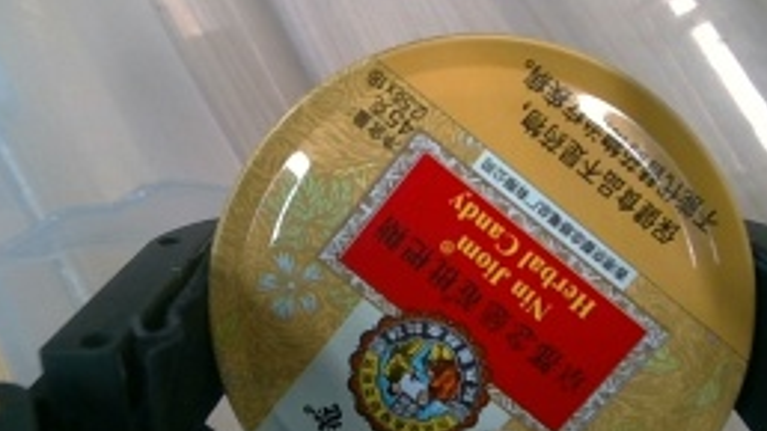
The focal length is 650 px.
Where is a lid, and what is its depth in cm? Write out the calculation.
Position in the image: (486, 292)
Opposite edges: (212, 298), (753, 298)
Apparent span = 753 - 212 = 541 px
True span ≈ 6.3 cm
Distance = focal length · true span / apparent span = 650 · 6.3 / 541 = 7.6 cm
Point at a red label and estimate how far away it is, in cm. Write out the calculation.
Position in the image: (444, 254)
Opposite edges: (384, 206), (601, 382)
Apparent span = √((601 - 384)² + (382 - 206)²) = 279 px
True span ≈ 3.2 cm
Distance = focal length · true span / apparent span = 650 · 3.2 / 279 = 7.5 cm
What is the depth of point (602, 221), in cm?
7.3
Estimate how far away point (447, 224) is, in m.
0.073
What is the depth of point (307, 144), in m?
0.073
